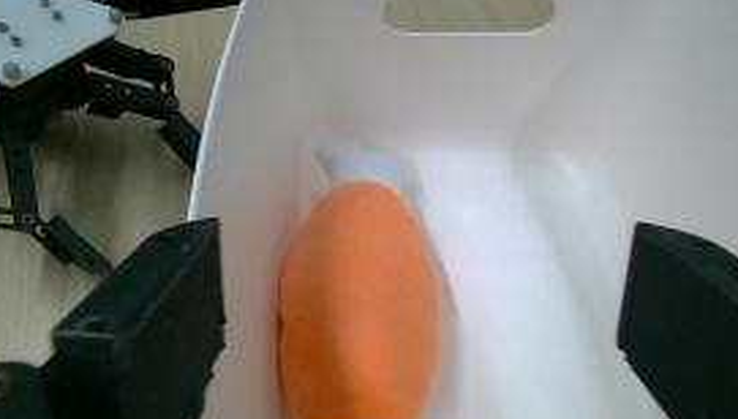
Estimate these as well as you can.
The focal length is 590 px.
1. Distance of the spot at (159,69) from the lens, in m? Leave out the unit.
0.336
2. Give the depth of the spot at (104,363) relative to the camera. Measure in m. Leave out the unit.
0.063
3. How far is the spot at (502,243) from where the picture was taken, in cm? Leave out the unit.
32.9
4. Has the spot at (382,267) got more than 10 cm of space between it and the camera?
yes
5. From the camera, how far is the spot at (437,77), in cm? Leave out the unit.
32.7
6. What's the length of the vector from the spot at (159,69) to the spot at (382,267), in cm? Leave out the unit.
18.5
